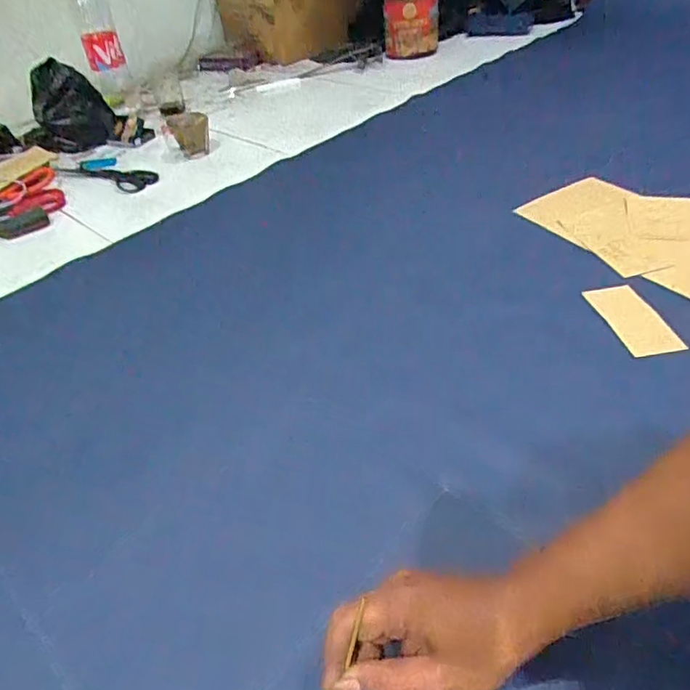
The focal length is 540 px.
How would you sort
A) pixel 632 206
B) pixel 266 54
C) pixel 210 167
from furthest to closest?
pixel 266 54
pixel 210 167
pixel 632 206

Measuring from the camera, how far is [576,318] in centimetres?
64.9

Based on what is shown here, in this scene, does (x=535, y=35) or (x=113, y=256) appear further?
(x=535, y=35)

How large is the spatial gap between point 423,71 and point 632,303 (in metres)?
1.05

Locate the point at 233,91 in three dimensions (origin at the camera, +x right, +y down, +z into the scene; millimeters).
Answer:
(-277, -631, 1330)

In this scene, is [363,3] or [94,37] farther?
[363,3]

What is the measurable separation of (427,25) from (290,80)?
378 millimetres

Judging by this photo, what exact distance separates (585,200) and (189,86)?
1003mm

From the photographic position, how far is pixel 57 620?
418 millimetres

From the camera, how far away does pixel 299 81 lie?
1351mm

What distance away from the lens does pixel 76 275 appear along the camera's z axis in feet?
2.62

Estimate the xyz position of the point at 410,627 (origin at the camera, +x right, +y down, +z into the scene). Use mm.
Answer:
(39, 168, 318)

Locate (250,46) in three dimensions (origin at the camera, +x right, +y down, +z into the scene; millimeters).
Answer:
(-264, -831, 1492)

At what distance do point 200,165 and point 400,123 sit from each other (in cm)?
48.1

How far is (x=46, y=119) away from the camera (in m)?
1.08

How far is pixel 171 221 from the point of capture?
908 millimetres

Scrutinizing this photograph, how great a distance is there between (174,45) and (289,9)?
37.7 centimetres

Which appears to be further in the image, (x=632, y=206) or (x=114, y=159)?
(x=114, y=159)

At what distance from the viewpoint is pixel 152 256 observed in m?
0.87

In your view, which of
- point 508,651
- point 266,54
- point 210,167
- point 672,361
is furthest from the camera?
point 266,54

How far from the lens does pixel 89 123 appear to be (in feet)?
3.52

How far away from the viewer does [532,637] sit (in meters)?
0.31

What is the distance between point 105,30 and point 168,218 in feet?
1.71
